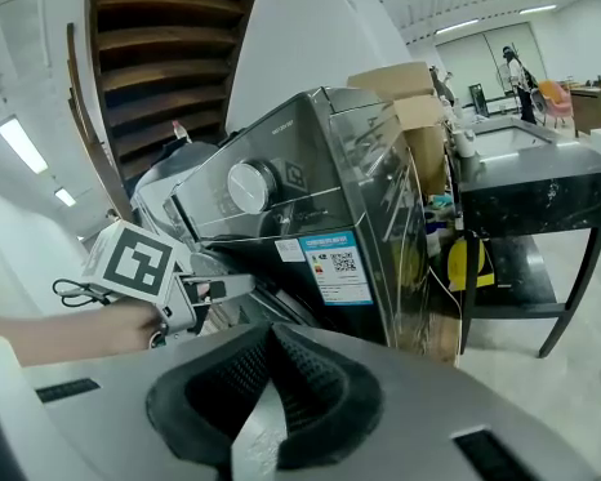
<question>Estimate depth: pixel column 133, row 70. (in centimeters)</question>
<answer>79 centimeters</answer>
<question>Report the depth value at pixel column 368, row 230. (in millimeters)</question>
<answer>212 millimeters</answer>
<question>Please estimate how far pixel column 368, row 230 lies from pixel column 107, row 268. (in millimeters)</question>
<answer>252 millimeters</answer>
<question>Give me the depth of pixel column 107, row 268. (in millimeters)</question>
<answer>114 millimeters</answer>
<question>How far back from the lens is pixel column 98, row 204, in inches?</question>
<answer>122 inches</answer>
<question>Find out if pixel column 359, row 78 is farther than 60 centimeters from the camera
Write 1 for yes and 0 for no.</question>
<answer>1</answer>
